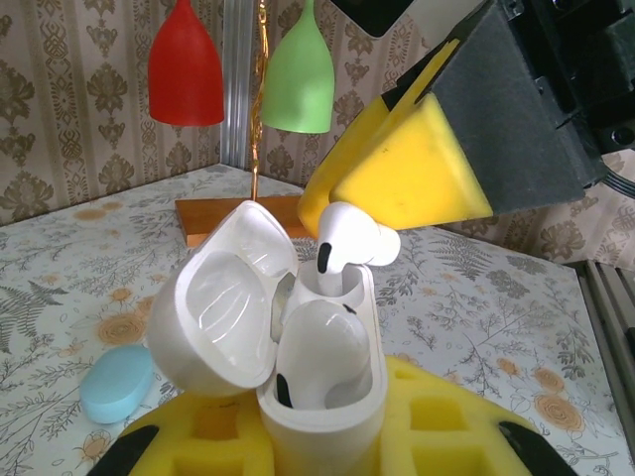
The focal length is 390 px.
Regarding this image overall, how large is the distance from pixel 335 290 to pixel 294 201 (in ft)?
1.852

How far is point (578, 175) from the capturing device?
115 millimetres

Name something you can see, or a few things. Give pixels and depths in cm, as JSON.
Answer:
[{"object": "charging case", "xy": [327, 441], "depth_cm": 5.4}]

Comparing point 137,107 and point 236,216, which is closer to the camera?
point 236,216

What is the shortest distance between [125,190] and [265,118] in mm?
344

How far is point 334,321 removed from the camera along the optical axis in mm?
60

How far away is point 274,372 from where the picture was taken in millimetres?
62

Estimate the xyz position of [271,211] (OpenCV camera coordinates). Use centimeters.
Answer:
(-7.7, -4.2, 60.6)

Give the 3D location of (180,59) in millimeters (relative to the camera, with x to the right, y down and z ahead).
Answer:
(-143, -182, 389)

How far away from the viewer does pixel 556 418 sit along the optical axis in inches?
13.09

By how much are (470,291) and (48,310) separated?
478 millimetres

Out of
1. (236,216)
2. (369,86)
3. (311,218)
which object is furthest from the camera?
(369,86)

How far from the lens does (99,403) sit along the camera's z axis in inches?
10.21

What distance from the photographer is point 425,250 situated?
0.597m

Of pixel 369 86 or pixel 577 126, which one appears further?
pixel 369 86

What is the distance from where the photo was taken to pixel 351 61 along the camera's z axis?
0.708 m

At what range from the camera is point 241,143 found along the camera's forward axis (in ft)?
2.849

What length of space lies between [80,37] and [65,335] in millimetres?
418
